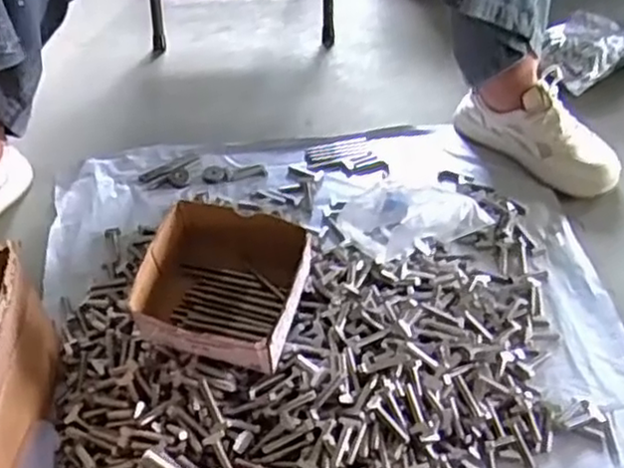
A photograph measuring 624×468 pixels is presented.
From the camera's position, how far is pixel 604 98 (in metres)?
1.265

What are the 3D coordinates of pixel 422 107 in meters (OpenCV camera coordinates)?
(0.188, -0.216, 1.225)

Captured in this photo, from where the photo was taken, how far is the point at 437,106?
122.7 centimetres

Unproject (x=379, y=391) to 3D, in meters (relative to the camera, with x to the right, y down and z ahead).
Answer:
(0.068, 0.158, 0.708)

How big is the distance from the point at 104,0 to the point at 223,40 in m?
0.283

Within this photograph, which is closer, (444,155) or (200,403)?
(200,403)

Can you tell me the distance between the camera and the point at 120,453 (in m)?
0.690

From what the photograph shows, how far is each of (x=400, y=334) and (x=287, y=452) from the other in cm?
18.7

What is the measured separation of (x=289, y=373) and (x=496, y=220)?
390 millimetres

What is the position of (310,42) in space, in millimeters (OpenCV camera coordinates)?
(-4, -350, 1309)

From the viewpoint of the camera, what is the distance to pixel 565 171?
3.297ft

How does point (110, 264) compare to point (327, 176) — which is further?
point (327, 176)

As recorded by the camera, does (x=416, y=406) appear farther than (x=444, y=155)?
No

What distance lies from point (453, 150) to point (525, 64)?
6.91 inches

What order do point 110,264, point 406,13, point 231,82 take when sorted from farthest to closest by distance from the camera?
point 406,13 → point 231,82 → point 110,264

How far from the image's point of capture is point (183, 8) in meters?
1.377

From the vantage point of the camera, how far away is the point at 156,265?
0.713 meters

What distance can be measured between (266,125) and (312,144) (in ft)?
0.286

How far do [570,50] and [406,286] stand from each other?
1.899 ft

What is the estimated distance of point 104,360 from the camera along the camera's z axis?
2.627 ft

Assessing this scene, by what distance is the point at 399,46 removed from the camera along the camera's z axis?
1.324 metres

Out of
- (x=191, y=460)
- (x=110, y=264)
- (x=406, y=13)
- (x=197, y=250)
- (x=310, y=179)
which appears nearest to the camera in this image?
(x=191, y=460)

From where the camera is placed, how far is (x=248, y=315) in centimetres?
72.4
